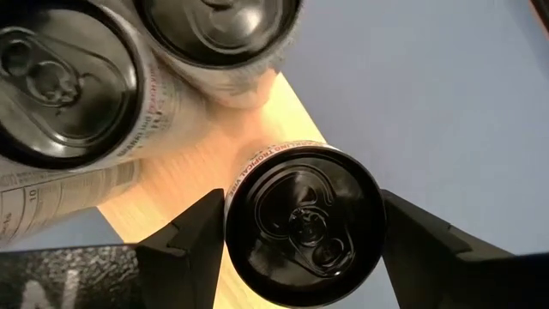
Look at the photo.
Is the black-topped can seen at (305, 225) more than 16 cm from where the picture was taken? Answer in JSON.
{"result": false}
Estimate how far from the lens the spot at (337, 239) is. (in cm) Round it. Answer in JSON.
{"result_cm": 10}
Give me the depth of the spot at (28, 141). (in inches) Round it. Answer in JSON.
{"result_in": 3}
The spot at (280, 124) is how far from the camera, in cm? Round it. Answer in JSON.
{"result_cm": 25}
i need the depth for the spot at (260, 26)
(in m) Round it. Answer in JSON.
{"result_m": 0.09}
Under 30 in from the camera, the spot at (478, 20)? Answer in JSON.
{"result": true}
